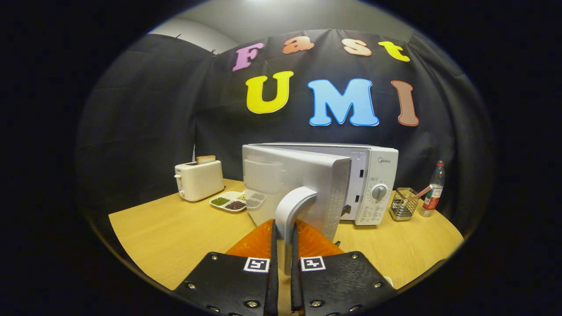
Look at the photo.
Prompt: Quick one: depth of the table at column 175, row 232?
[A] 27.3 cm
[B] 13.5 cm
Response: A

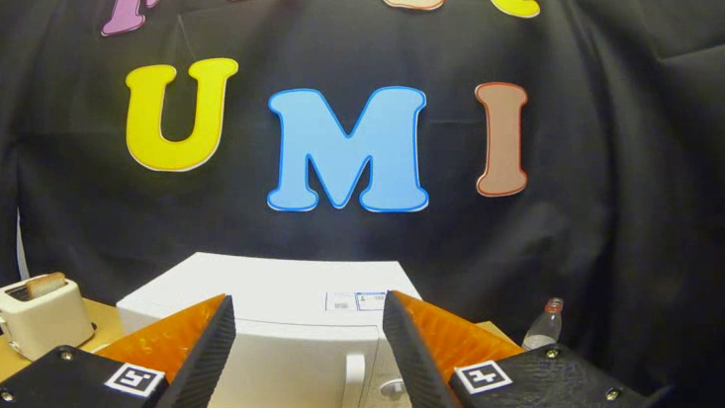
Prompt: Quick one: depth of the door handle at column 354, row 386?
[A] 21.9 cm
[B] 51.8 cm
[C] 33.7 cm
[D] 79.7 cm
Response: C

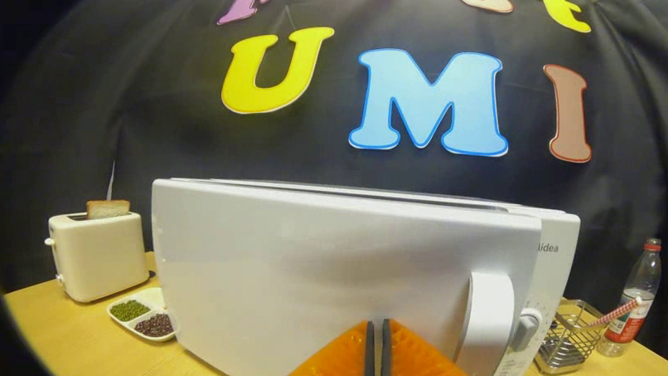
Prompt: Quick one: depth of pixel column 506, row 226?
[A] 7.0 cm
[B] 18.1 cm
[C] 11.3 cm
[D] 29.0 cm
Response: C

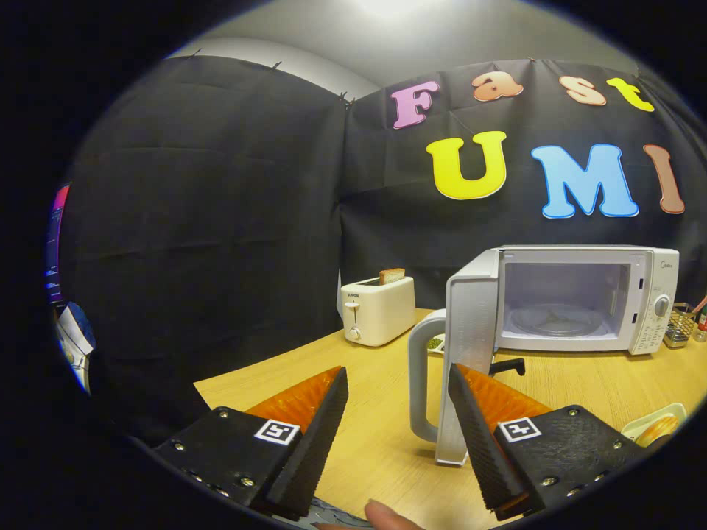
Prompt: Quick one: depth of the table at column 378, row 442?
[A] 22.8 cm
[B] 11.8 cm
[C] 44.0 cm
[D] 85.0 cm
Response: A

